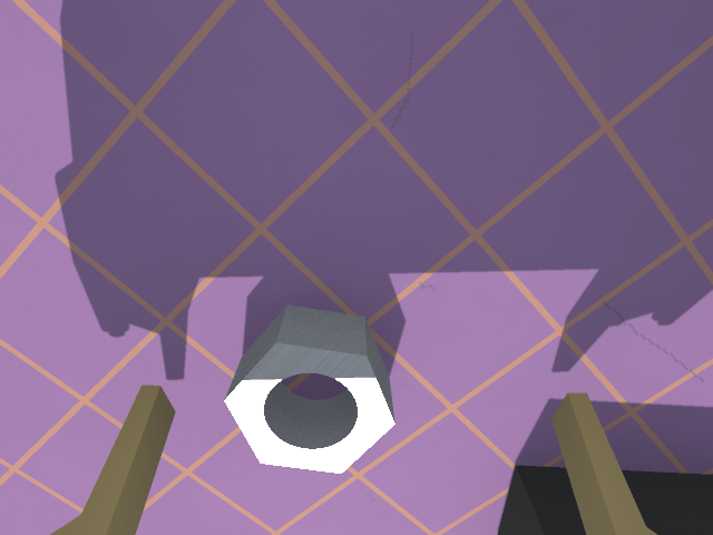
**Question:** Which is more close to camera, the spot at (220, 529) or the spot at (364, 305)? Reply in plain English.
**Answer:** Looks like the spot at (364, 305).

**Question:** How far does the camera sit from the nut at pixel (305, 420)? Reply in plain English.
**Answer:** 13.2 cm, roughly.

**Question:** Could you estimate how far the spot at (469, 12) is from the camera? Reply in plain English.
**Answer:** It's roughly 10.2 cm from the lens.

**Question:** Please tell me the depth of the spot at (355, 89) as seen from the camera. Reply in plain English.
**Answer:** Looks like 10.8 cm.

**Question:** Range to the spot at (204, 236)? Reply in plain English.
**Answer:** 12.1 cm, roughly.

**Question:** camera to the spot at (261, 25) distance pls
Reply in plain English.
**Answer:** Close to 10.2 cm.

